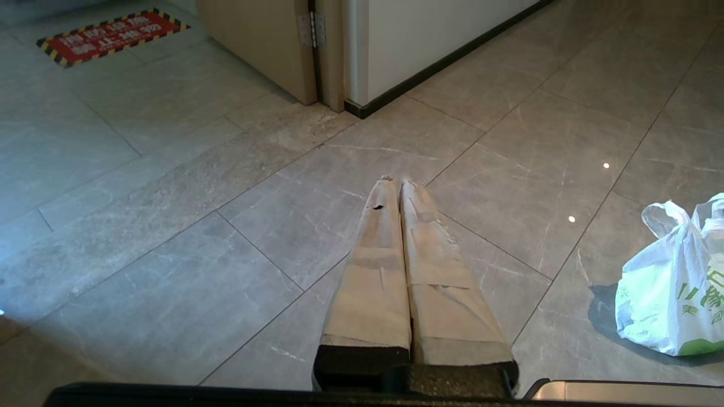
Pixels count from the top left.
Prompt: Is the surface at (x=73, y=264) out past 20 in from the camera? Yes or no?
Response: Yes.

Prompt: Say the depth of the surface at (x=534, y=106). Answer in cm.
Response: It's about 137.0 cm away.

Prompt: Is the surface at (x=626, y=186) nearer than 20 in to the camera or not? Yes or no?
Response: No.

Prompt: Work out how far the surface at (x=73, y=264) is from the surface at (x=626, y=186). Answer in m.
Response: Estimated: 1.525 m.

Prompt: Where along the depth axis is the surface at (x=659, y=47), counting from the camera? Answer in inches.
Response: Roughly 67.8 in from the viewpoint.

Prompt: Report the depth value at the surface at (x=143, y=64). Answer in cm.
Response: 162.5 cm, roughly.

